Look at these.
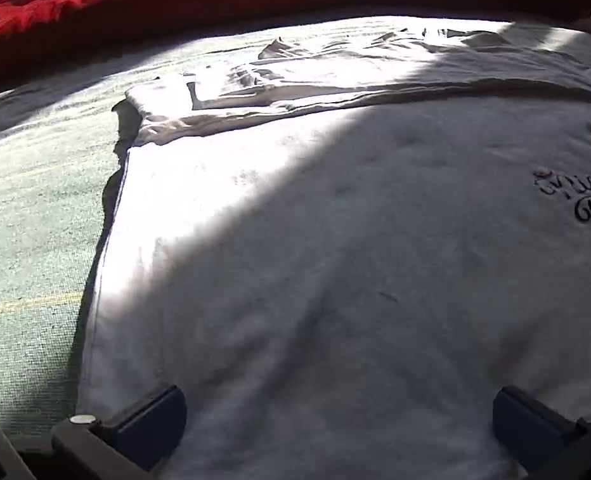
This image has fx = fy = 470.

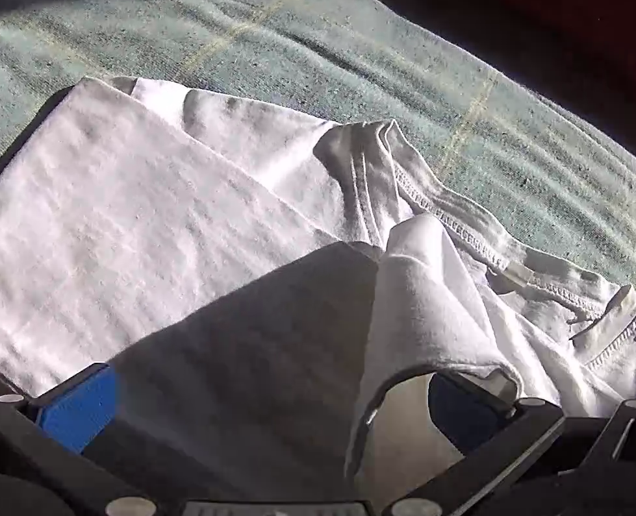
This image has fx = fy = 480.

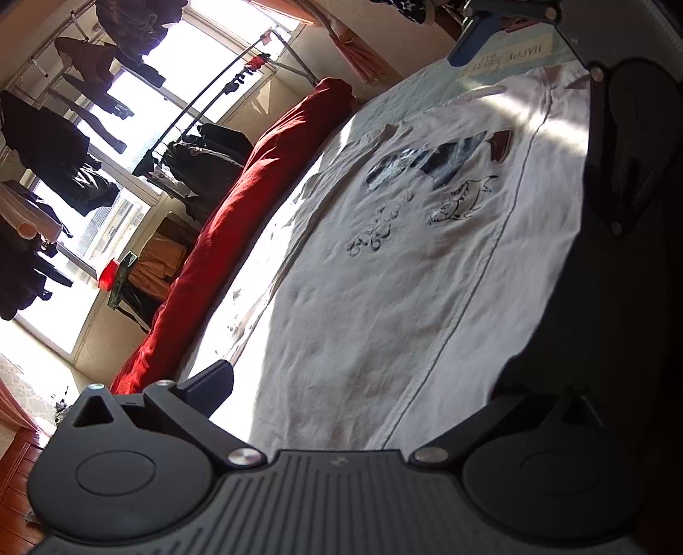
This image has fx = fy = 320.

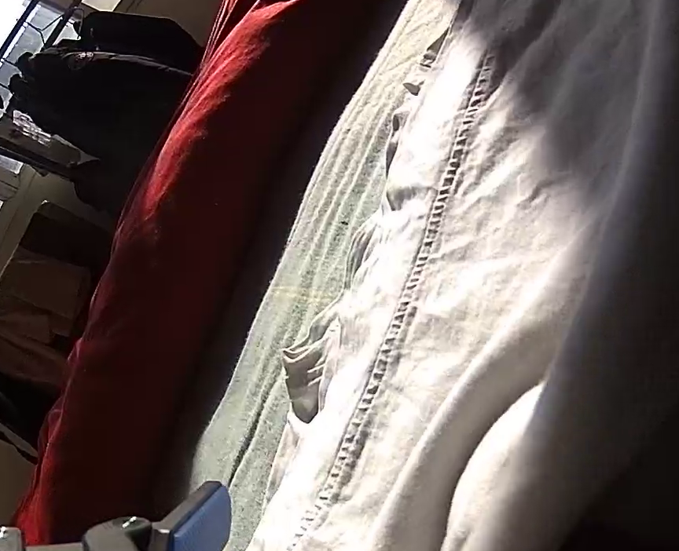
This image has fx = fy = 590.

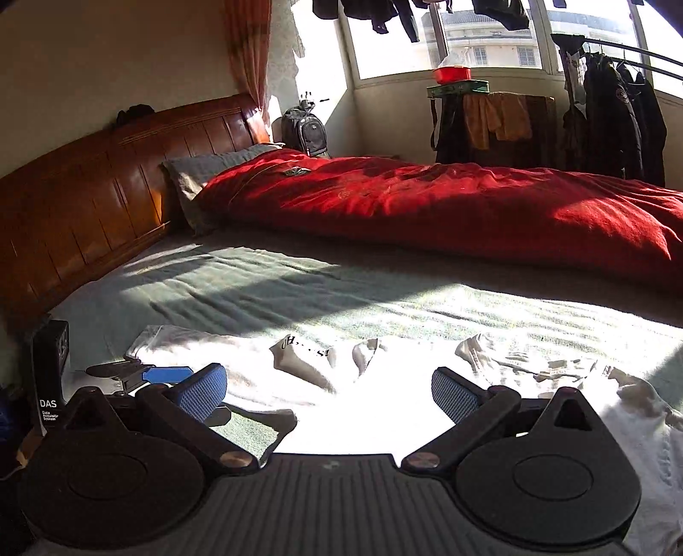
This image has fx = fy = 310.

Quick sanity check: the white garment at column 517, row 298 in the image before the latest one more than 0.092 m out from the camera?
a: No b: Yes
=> b
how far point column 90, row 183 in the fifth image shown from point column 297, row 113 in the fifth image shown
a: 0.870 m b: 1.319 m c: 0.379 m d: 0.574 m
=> b
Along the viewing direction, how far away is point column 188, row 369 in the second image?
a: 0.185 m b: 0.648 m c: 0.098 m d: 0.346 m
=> a
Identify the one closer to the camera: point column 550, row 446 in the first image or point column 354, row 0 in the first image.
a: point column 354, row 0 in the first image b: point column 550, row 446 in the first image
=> b
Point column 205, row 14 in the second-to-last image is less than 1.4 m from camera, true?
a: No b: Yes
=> a
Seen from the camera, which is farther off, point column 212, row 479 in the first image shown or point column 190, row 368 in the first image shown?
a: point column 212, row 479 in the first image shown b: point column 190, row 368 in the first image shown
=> b
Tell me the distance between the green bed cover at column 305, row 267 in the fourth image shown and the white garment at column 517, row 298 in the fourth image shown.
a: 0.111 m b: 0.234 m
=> b
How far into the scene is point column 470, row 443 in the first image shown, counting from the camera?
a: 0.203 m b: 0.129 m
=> b
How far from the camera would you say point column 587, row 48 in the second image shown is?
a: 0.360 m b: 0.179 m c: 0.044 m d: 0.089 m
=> a
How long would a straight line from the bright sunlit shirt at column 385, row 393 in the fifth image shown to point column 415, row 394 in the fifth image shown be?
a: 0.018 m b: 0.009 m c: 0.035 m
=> c
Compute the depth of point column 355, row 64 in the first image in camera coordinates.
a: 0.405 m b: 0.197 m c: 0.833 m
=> a
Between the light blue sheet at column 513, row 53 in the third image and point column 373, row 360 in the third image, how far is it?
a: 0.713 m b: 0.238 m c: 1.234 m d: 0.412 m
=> d
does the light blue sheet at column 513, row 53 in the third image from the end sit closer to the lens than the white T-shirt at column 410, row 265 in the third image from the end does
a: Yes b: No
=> b
